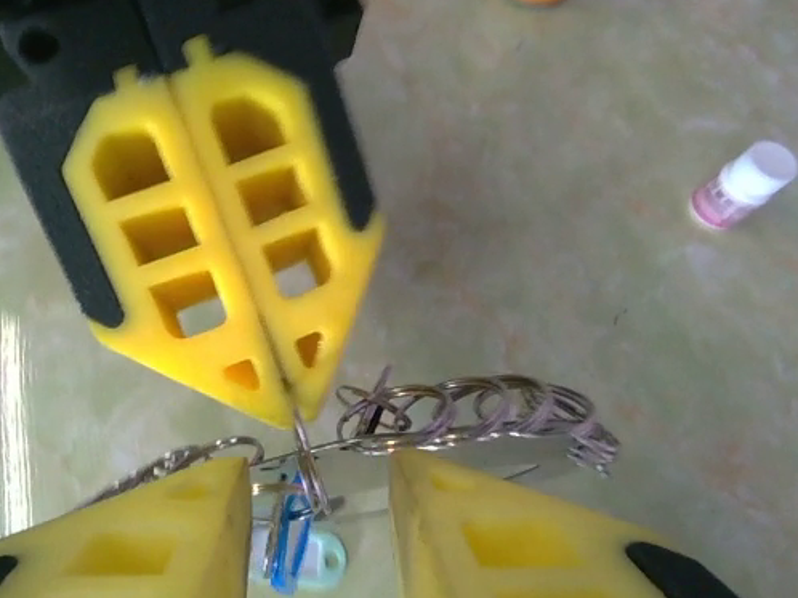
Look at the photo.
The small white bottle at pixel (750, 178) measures 2.7 cm across.
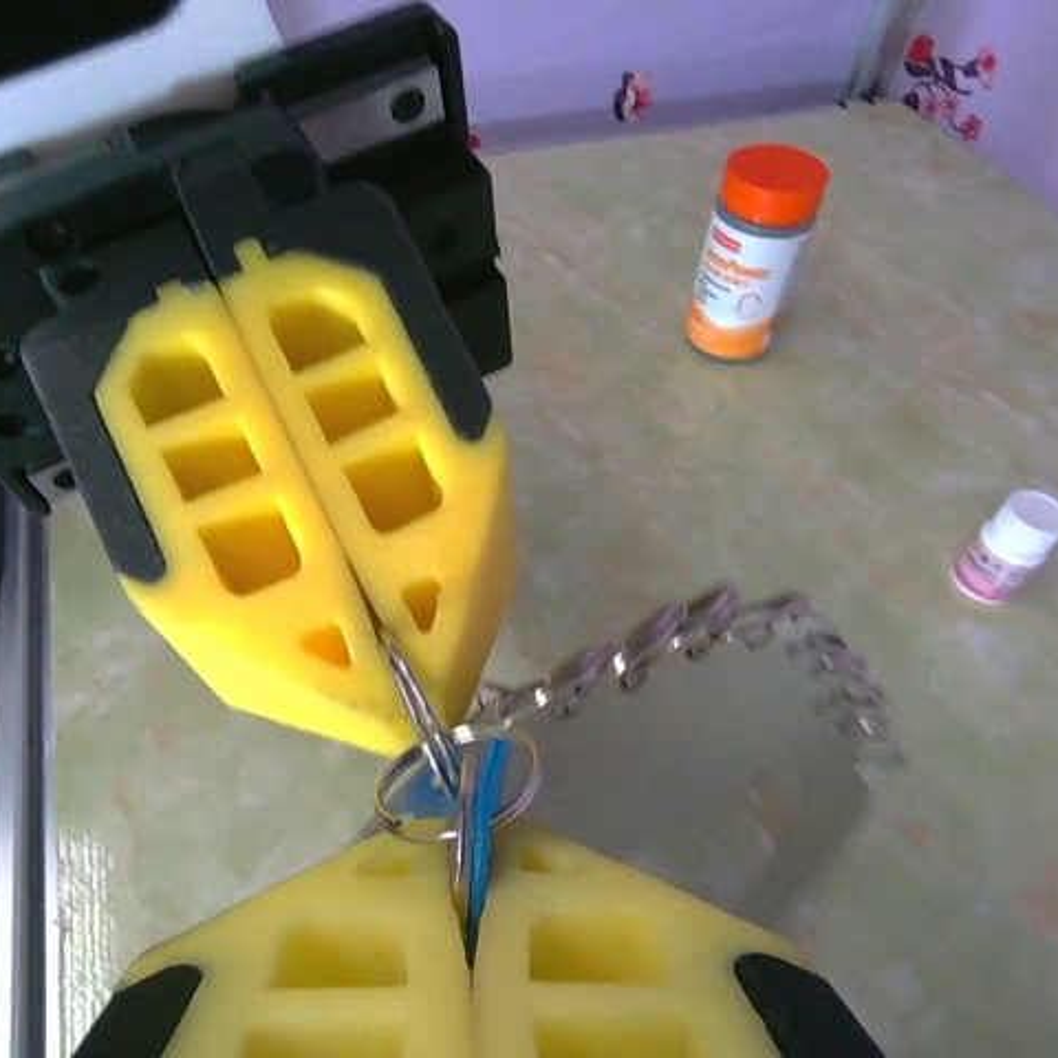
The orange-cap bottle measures 4.9 cm across.
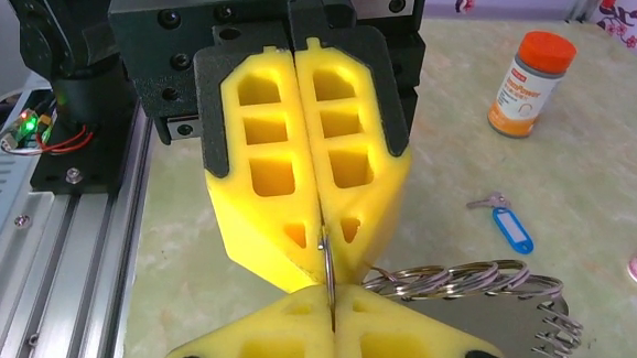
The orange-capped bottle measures 4.7 cm across.
